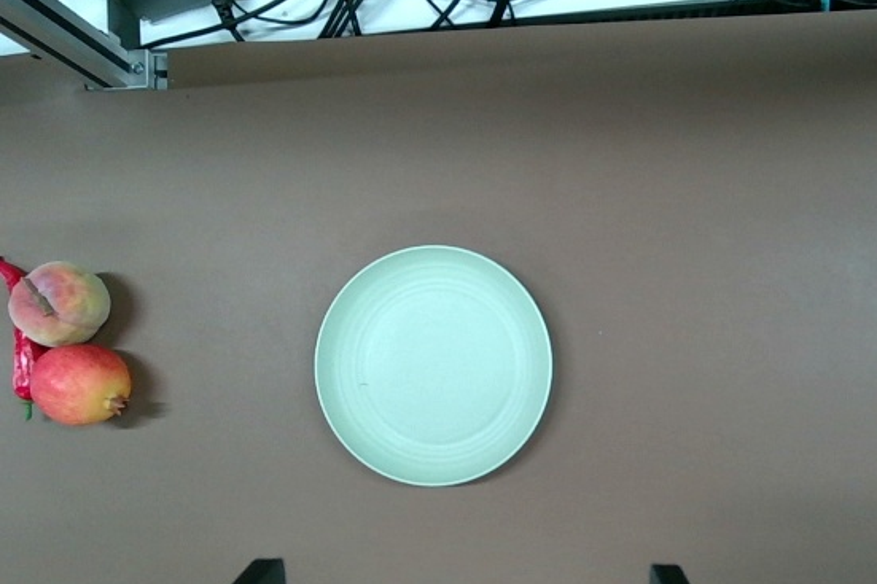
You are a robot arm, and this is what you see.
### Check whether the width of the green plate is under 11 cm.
Nope

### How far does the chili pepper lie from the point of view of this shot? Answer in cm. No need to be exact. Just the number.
60

